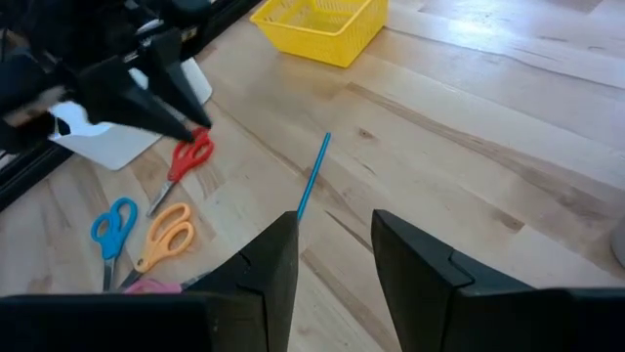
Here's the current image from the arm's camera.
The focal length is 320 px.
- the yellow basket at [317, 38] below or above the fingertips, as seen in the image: above
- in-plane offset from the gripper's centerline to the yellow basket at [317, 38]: left 0 cm and up 7 cm
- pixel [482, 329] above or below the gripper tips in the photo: below
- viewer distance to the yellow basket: 36 cm
